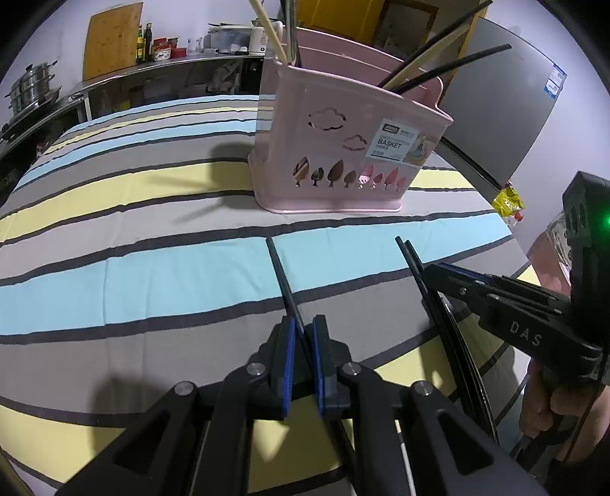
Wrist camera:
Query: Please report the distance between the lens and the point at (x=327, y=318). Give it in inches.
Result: The depth is 5.3 in.
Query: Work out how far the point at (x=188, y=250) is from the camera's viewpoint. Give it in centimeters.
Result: I'd estimate 13.8 cm.
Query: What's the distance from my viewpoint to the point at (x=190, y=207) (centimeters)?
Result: The point at (x=190, y=207) sits about 15.9 cm away.
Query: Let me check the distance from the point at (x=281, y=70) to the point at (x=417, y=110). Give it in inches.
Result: Roughly 3.8 in in a straight line.
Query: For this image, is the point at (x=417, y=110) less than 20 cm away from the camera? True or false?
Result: true
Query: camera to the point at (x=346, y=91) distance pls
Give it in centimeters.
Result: Around 10.9 cm.
